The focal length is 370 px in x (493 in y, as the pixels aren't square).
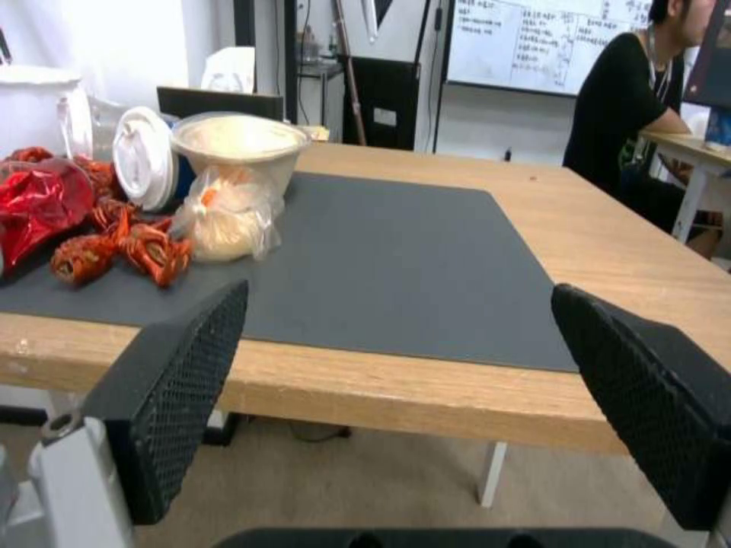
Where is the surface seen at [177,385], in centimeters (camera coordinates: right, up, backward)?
(-3.8, -1.7, -7.4)

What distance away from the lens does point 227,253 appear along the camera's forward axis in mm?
338

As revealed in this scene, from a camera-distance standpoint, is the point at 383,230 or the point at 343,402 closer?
the point at 343,402

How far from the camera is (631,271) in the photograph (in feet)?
1.293

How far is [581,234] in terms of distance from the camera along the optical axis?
0.464 m

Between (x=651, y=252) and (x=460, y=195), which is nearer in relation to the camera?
(x=651, y=252)

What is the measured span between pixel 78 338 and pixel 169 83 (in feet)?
2.133

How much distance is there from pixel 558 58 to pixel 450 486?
223.1 centimetres

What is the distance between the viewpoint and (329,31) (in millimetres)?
2503

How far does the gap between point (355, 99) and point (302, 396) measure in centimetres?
262.9

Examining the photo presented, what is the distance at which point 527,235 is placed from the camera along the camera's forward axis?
444 millimetres

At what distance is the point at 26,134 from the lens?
20.29 inches

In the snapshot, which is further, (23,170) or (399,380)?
(23,170)

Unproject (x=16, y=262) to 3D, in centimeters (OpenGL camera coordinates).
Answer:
(-27.9, 0.6, -29.3)

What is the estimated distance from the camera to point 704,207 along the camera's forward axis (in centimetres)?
109.7

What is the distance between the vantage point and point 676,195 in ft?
4.797

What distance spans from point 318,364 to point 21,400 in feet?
4.453

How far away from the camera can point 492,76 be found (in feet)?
7.928

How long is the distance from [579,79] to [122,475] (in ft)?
9.662

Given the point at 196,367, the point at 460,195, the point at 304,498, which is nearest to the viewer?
the point at 196,367

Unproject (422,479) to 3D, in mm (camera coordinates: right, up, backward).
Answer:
(165, -458, -1094)

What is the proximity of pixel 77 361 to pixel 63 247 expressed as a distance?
0.093m

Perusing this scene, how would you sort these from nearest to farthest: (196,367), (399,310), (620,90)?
(196,367)
(399,310)
(620,90)
